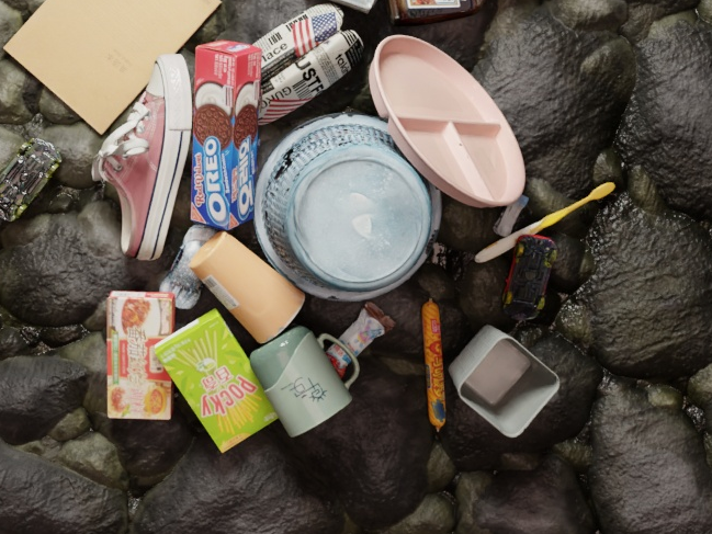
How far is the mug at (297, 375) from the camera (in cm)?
116.3
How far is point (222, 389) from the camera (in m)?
1.17
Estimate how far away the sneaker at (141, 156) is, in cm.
113.9
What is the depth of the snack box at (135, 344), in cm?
117.9
